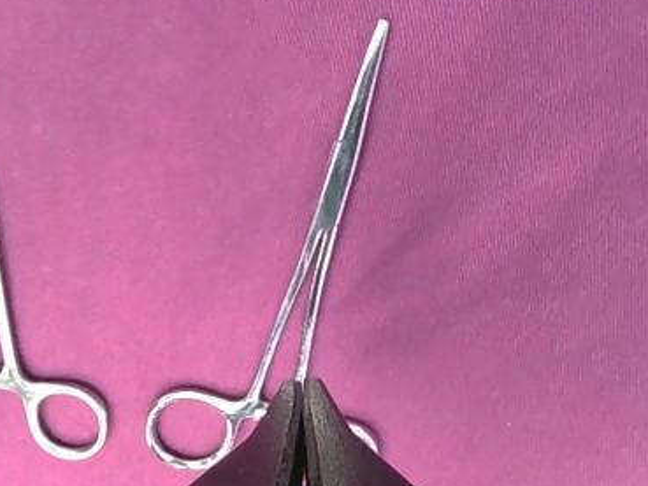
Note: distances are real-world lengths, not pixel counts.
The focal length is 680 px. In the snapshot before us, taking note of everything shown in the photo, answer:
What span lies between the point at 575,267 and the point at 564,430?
0.164 ft

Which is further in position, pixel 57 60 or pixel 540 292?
pixel 540 292

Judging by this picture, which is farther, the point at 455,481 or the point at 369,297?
the point at 455,481

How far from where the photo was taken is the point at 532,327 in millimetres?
163

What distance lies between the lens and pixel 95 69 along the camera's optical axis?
0.136m

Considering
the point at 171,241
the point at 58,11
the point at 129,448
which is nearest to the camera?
the point at 58,11

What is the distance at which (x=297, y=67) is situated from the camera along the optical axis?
0.444 ft

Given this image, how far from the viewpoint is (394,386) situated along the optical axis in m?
0.172

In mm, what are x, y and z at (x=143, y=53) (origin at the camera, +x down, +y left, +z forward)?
(-37, 35, 134)

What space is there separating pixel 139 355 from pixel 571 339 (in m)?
0.107

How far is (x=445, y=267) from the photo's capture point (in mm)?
155

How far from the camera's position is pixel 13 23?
132 millimetres

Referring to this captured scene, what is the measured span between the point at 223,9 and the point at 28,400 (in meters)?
0.112

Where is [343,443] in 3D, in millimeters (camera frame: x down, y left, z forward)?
(30, -3, 99)

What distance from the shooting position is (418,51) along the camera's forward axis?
0.438 ft

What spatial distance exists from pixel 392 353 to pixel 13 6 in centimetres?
11.1

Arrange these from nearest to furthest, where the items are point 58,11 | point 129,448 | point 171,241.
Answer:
point 58,11 < point 171,241 < point 129,448

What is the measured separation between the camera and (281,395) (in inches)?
4.90

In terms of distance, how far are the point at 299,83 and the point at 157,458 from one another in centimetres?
11.2

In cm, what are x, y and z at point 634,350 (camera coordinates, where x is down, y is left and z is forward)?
(2.6, -7.6, 16.5)

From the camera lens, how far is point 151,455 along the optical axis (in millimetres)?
185

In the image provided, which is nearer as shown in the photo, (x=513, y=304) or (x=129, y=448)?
(x=513, y=304)

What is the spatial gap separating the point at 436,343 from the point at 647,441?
67 millimetres
